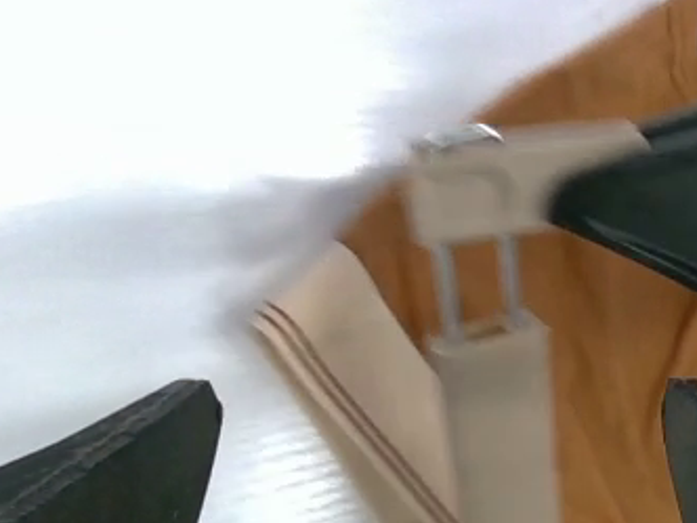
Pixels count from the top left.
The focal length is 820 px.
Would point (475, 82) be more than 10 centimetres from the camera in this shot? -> Yes.
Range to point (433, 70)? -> 27.7 centimetres.
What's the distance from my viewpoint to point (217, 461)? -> 25.5 centimetres.
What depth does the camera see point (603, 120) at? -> 29.9 centimetres.
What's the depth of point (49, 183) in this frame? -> 23.7 centimetres.
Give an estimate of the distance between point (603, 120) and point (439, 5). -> 7.5 centimetres.
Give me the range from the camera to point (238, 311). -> 25.6 centimetres.
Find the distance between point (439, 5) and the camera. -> 27.7 centimetres.
